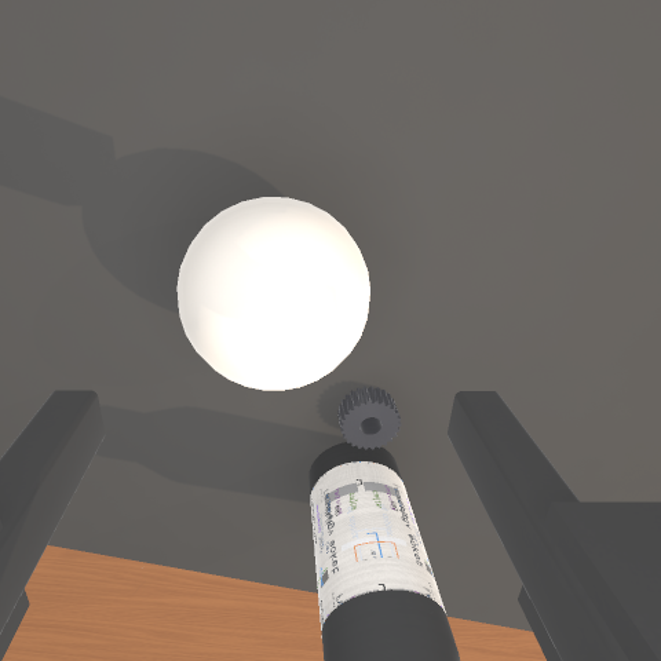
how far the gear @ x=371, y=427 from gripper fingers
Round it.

12 cm

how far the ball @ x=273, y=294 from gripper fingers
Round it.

4 cm

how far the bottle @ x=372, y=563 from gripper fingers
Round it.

10 cm

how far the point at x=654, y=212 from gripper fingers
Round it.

18 cm

